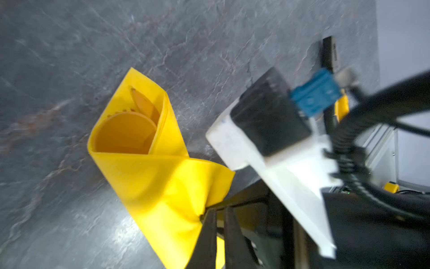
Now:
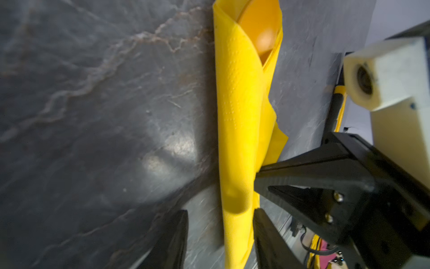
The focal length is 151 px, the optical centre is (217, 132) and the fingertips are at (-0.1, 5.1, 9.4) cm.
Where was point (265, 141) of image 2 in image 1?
[202, 186]
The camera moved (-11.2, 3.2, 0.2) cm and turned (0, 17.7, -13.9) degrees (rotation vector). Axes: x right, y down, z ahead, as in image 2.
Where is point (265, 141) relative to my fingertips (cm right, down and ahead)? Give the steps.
Match in image 1: (202, 186)
Lens distortion: small
Corrected for the turn = (202, 186) rotated by (0, -17.7, 13.9) degrees = (138, 180)
Disparity in x = 138 − 265 = -127 px
Pixels from centre = 138 − 217 = -79 px
Depth = (focal length × move right − pixels from centre × move ahead) / disparity = (151 × (-11.2) − (-79) × 0.2) / (-127) = (-1691.2 − (-15.8)) / (-127) = -1675.4 / (-127) = 13.2 cm
Right of the camera = (x − centre x) × depth / focal length = (265 − 217) × 13.2 / 151 = 4.2 cm
Down from the camera = (y − centre y) × depth / focal length = (141 − 132) × 13.2 / 151 = 0.8 cm
Offset = (right, down, depth) − fingertips = (4.2, 0.8, 13.2) − (-0.1, 5.1, 9.4) = (4.3, -4.3, 3.8) cm
Between the fingers? no
